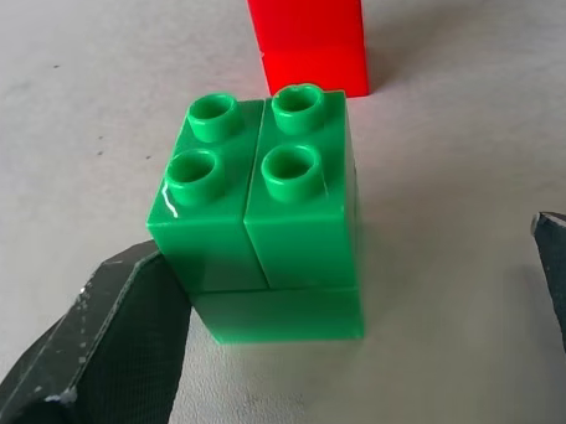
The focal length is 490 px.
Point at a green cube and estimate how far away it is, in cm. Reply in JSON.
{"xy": [268, 216], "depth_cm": 7.4}
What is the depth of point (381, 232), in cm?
11.4
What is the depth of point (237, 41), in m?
0.18
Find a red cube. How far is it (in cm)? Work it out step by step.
Pixel: (309, 10)
Opposite edges: (253, 20), (361, 10)
Apparent size = √((361 - 253)² + (20 - 10)²) = 108 px
Physical size ≈ 2.9 cm
Depth = focal length · physical size / apparent size = 490 · 2.9 / 108 = 13.2 cm
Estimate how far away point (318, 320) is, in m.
0.09
